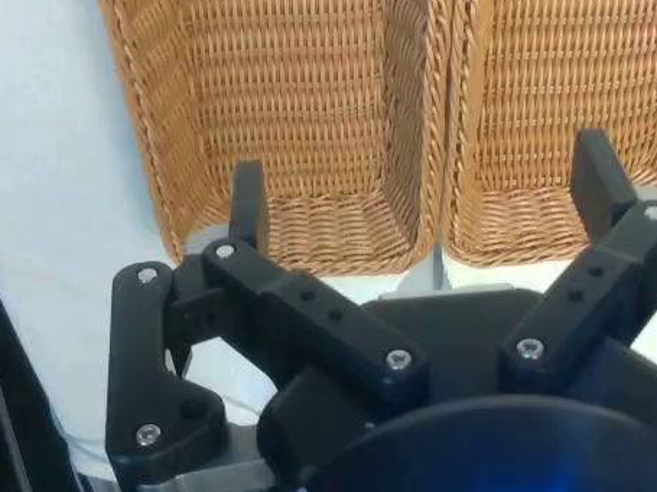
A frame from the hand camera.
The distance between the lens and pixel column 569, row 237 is 65.1cm.
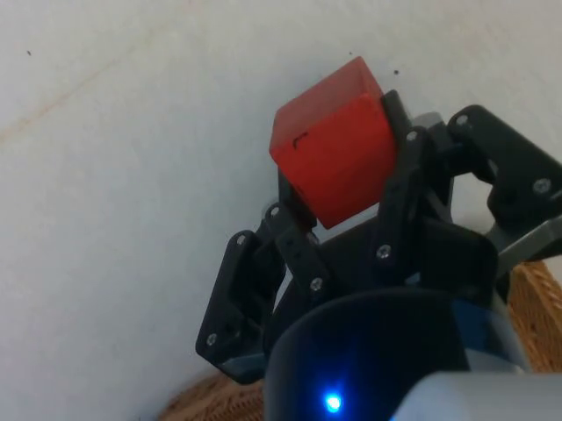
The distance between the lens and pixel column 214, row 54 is 33.8cm.
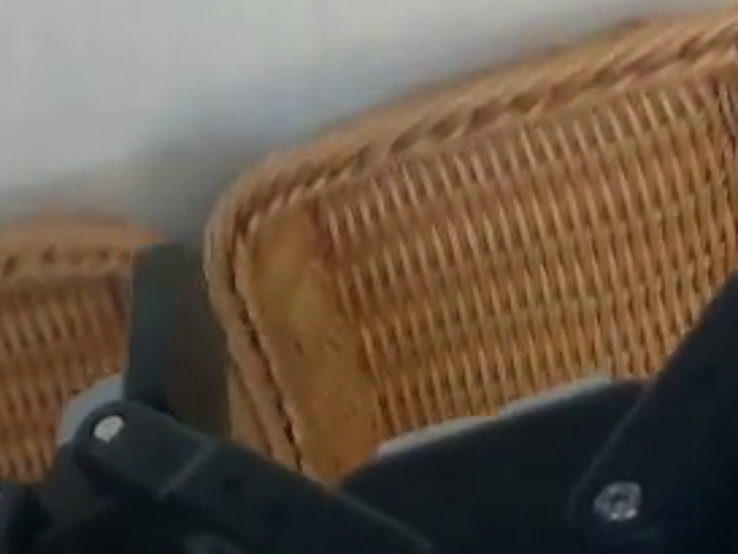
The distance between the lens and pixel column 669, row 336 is 55.6cm.
